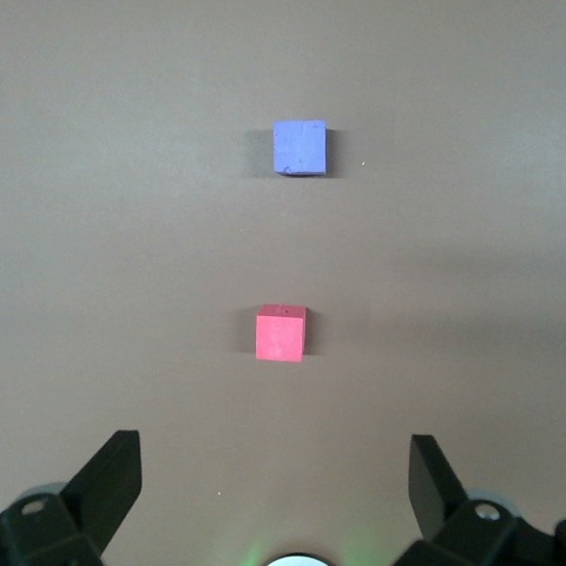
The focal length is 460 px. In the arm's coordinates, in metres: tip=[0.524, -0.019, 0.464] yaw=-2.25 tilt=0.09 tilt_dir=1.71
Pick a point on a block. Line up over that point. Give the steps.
Block: pixel (298, 138)
Going straight down, the gripper lands at: (317, 281)
Error right in the picture ≈ -0.016 m
Error up in the picture ≈ 0.179 m
Picture right, in the arm's axes = (cos(yaw), sin(yaw)) = (cos(-2.25), sin(-2.25)) = (-0.628, -0.778)
Picture up, in the arm's axes = (-sin(yaw), cos(yaw)) = (0.778, -0.628)
Move = error right × picture right + error up × picture up = -0.016 × (-0.628, -0.778) + 0.179 × (0.778, -0.628) = (0.149, -0.100) m
Target = tip + move = (0.524, -0.019) + (0.149, -0.100) = (0.673, -0.119) m
Distance to move = √(0.149² + (-0.100)²) = 0.179 m
Lined up to begin with (within 0.02 m)? 0.179 ≥ 0.02, so no
